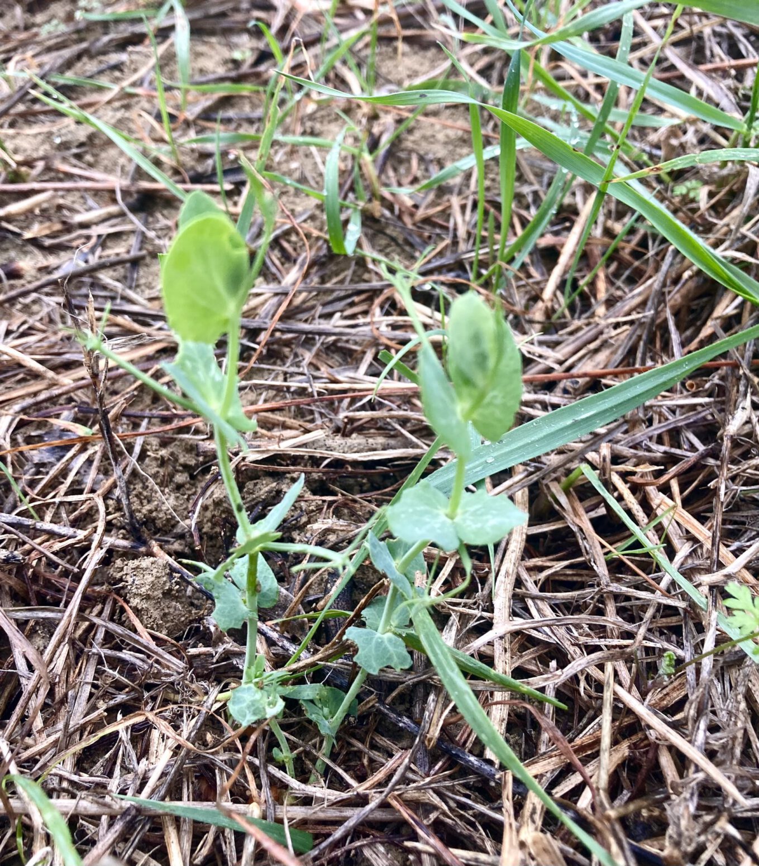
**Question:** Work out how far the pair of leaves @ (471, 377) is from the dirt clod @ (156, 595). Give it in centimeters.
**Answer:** 10.7

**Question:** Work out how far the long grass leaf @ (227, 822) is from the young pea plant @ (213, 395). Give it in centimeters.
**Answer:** 8.7

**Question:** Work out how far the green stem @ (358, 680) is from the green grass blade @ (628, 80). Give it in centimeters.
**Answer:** 18.5

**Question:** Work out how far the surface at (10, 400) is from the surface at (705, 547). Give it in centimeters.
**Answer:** 19.5

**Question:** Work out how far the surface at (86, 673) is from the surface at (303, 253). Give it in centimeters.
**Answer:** 15.4

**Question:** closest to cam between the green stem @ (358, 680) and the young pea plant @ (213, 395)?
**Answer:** young pea plant

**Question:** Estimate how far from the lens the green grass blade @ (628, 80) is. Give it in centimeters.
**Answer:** 25.0

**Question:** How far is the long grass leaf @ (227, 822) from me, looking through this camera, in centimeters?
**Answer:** 17.3

